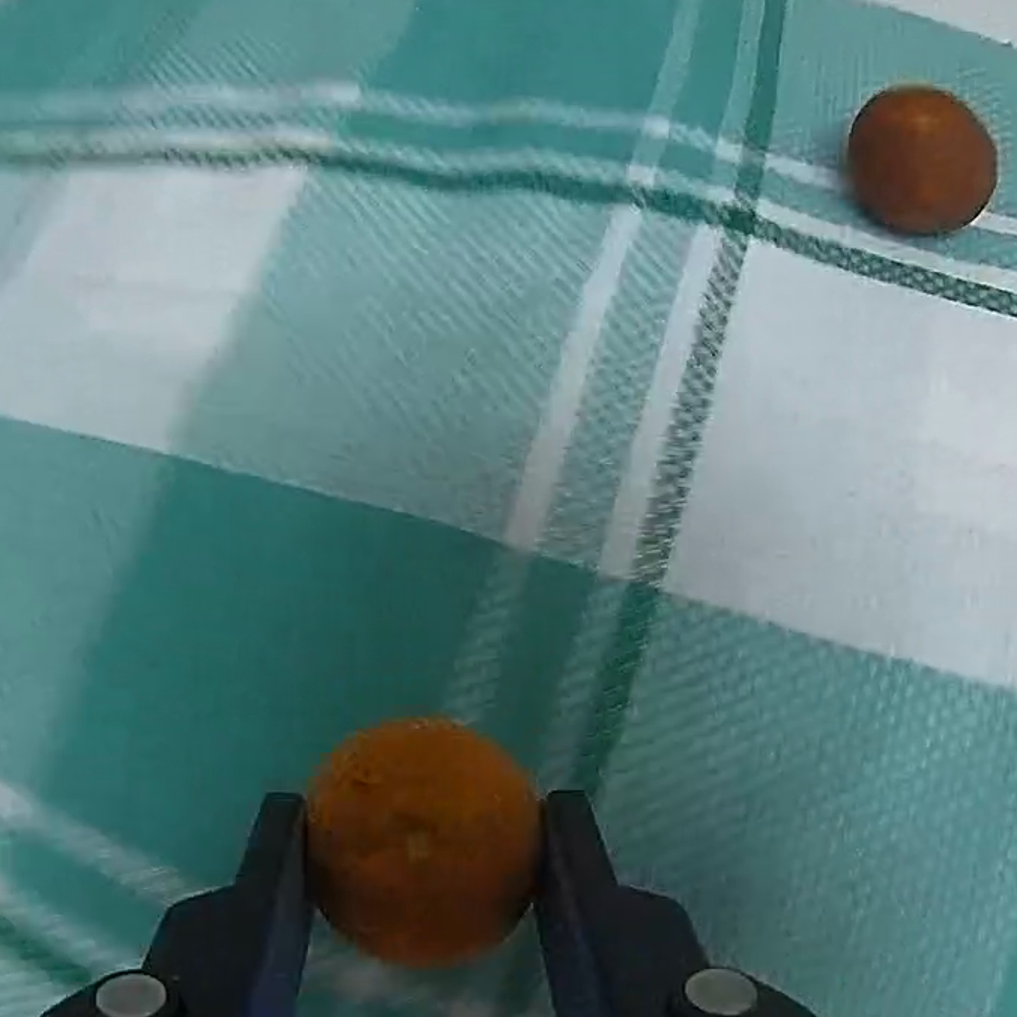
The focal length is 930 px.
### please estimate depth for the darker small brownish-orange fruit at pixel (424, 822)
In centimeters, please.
approximately 10.5cm

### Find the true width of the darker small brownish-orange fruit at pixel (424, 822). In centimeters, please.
approximately 2.8cm

